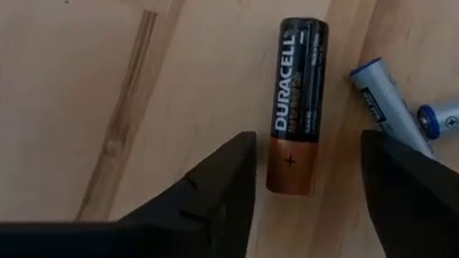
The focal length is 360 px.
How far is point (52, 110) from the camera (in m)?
0.109
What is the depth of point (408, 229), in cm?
7.6
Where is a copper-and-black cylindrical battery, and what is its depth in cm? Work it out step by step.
Location: (303, 30)
Endpoints: (289, 193), (305, 19)
Size in pixels = sqrt((305 - 289)^2 + (193 - 19)^2) = 175 px
Real size: about 4.7 cm
Depth = focal length * real size / size in pixels = 360 * 4.7 / 175 = 9.7 cm
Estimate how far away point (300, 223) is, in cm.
10.6
